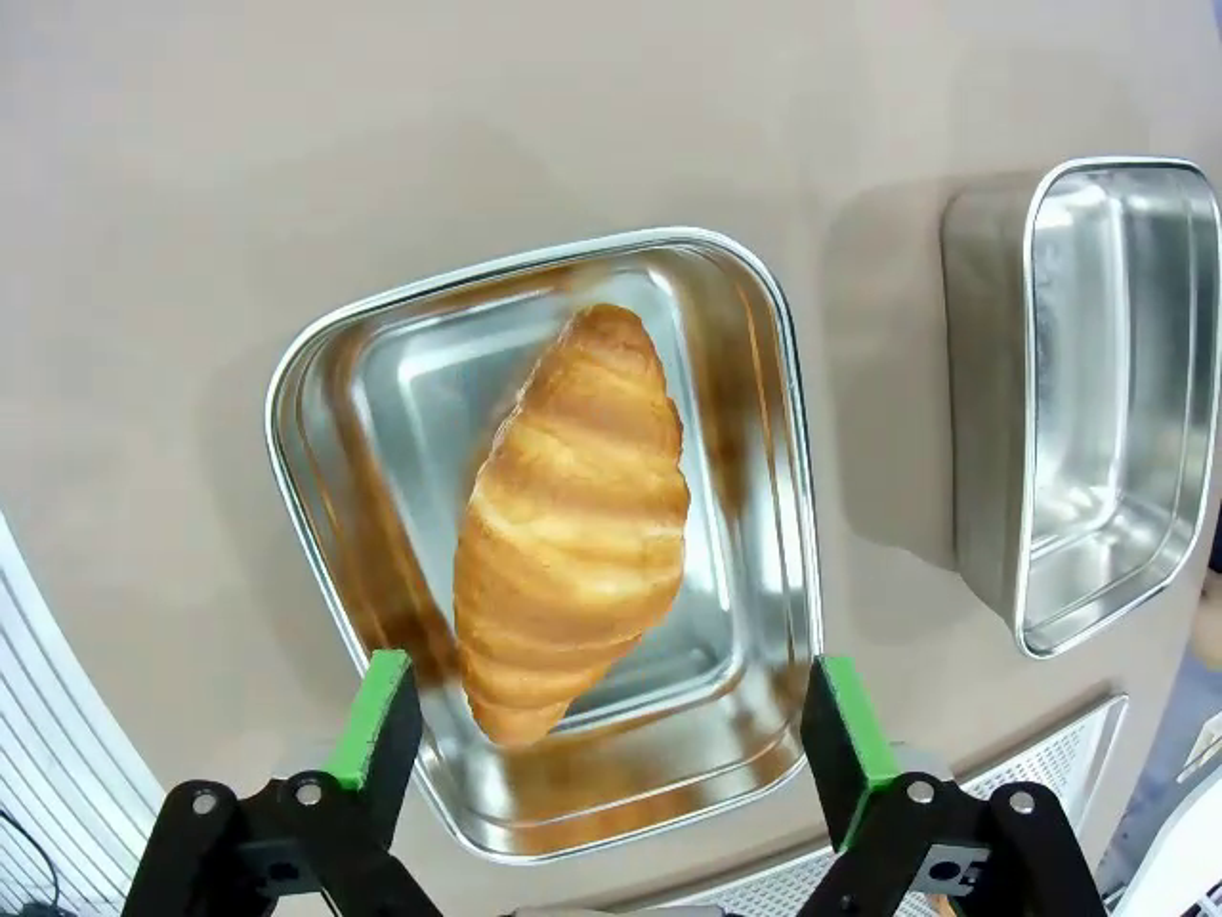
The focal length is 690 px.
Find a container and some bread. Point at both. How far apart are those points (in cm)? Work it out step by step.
Container: at (392, 392), depth: about 20.0 cm
Bread: at (569, 533), depth: about 18.1 cm
Gap in the image plane: about 6.8 cm
Depth gap = 20.0 - 18.1 = 1.9 cm
Total distance = sqrt(gap in the image plane^2 + depth gap^2) = sqrt(6.8^2 + 1.9^2) = 7.1 cm
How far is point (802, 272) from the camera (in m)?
0.215
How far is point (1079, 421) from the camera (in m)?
0.261
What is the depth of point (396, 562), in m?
0.213
